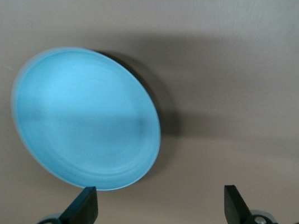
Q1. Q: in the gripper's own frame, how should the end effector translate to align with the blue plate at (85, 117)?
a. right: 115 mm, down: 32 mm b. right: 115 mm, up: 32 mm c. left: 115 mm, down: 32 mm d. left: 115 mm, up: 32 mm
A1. d

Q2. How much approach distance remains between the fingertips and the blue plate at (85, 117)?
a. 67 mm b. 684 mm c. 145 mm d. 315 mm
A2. c

